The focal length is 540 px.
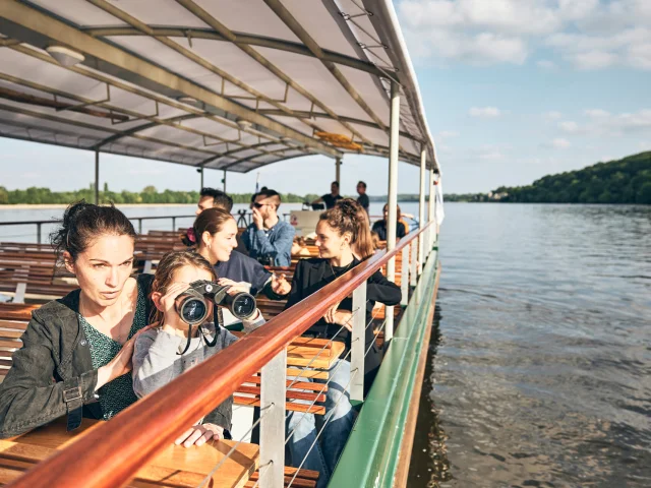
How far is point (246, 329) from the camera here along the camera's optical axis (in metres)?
2.41

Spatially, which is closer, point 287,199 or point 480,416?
point 480,416

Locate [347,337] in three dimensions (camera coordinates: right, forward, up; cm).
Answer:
(14, 352, -60)

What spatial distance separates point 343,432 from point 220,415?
1231mm

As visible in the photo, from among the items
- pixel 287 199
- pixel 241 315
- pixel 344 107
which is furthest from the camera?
pixel 287 199

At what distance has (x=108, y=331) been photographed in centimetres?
217

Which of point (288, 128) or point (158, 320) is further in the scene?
point (288, 128)

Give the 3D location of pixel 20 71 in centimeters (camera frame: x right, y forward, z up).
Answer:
(-397, 707, 225)

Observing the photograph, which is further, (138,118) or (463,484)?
(138,118)

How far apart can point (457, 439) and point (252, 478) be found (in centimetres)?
416

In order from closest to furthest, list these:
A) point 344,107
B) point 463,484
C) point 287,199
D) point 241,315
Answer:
point 241,315 < point 463,484 < point 344,107 < point 287,199

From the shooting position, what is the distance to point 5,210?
130ft

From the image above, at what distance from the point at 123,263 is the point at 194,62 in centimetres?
542

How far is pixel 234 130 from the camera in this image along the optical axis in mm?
12695

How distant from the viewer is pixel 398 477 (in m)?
3.34

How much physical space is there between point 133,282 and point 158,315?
25cm

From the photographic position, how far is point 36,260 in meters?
6.29

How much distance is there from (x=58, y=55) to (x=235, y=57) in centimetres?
208

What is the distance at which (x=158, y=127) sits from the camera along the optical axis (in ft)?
37.6

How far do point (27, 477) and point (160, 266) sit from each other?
5.34ft

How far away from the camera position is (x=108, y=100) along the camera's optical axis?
816 cm

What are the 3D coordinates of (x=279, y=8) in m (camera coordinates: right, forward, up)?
(-0.38, 4.50, 1.96)

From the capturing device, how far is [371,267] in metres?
2.96
